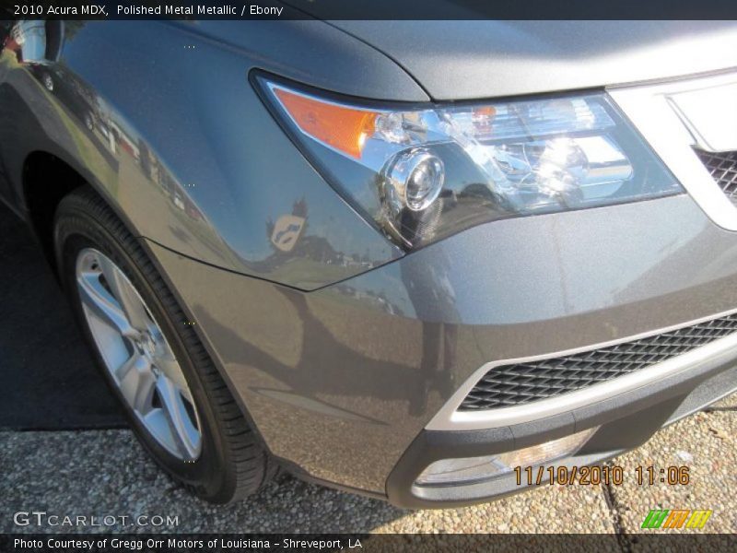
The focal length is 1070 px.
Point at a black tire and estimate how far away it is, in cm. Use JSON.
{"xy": [214, 400], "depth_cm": 188.9}
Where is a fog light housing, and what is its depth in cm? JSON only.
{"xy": [501, 462], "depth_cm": 183.8}
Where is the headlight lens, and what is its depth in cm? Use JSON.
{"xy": [472, 158], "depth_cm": 163.7}
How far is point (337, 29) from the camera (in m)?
1.663
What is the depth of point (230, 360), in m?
1.776
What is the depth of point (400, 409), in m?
1.675
